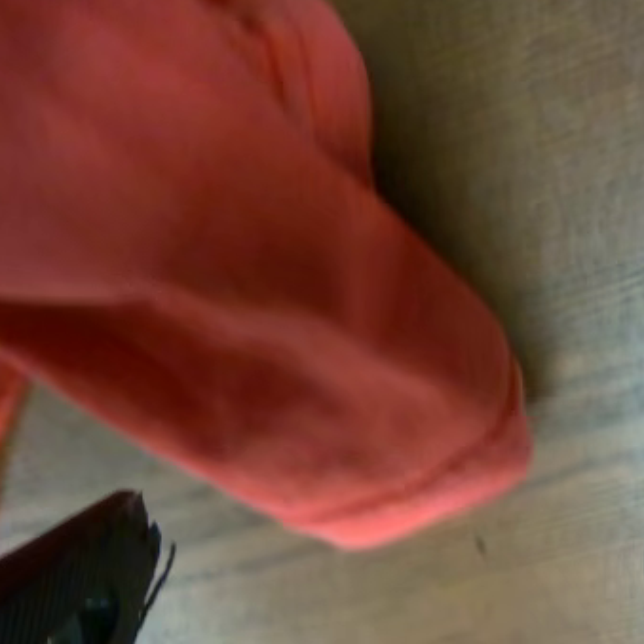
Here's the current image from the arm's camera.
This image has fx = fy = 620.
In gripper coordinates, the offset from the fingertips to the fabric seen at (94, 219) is 0.044 meters to the left, 0.045 meters up and 0.013 meters forward.
